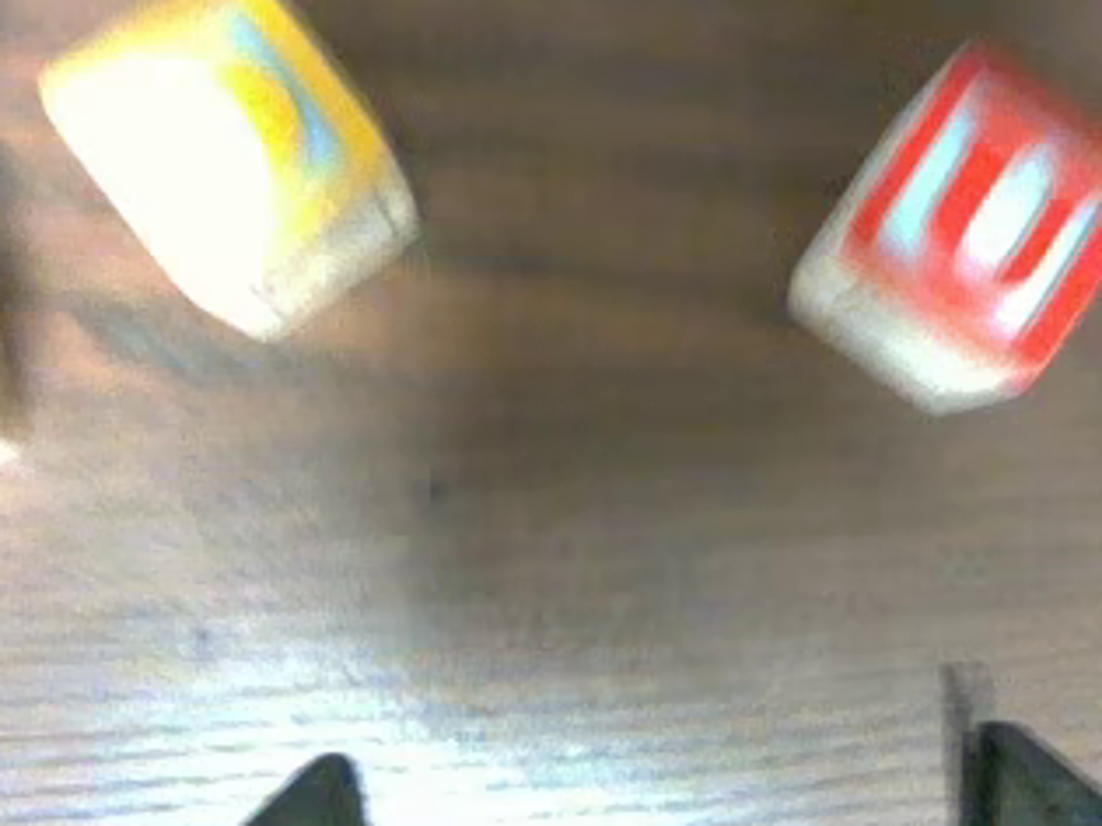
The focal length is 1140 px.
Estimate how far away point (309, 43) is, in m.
0.131
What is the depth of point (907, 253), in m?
0.135
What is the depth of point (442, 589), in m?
0.158
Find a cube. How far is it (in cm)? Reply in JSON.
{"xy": [960, 257], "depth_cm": 13.5}
